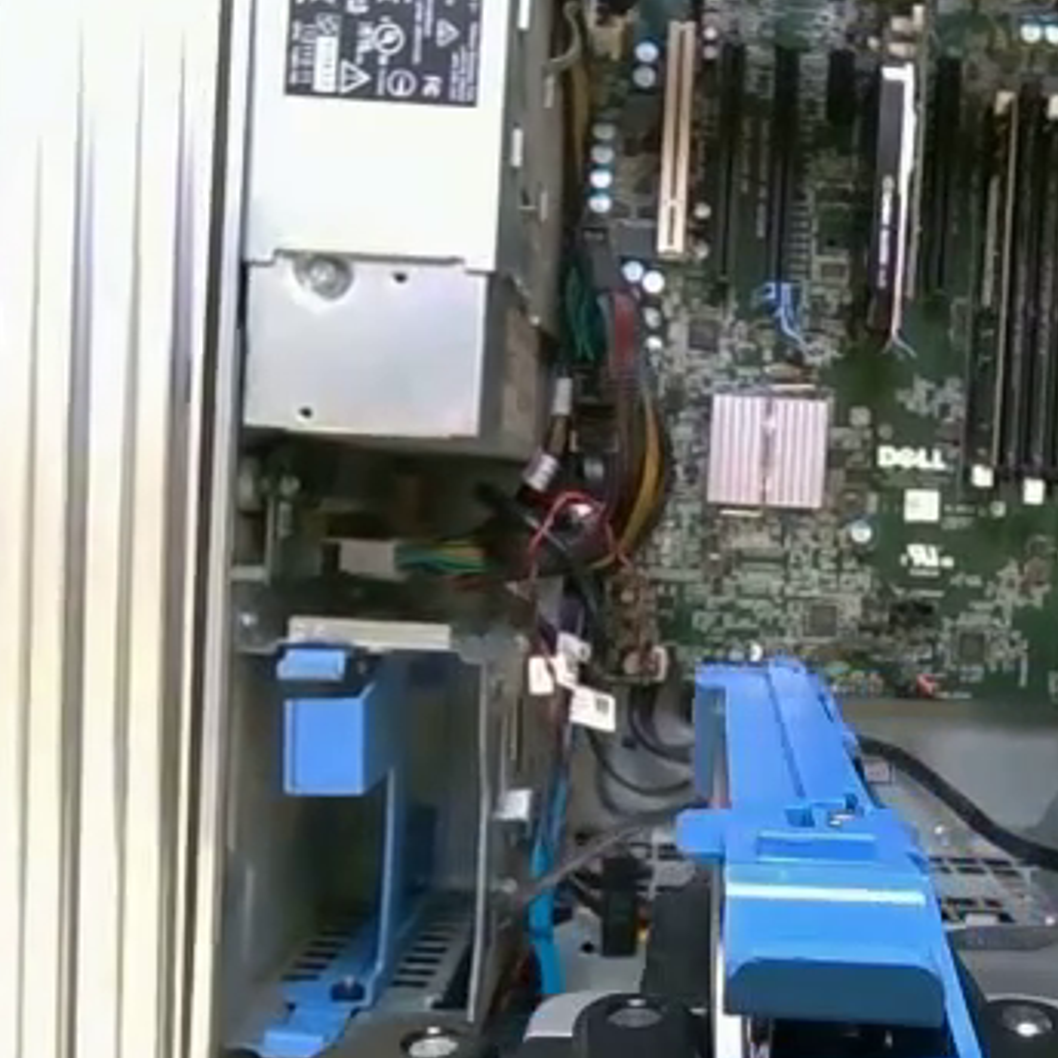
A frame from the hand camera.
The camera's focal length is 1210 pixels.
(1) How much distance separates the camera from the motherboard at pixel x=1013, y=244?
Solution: Roughly 45.7 centimeters.
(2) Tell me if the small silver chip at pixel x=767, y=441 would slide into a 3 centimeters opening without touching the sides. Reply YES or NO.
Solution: NO.
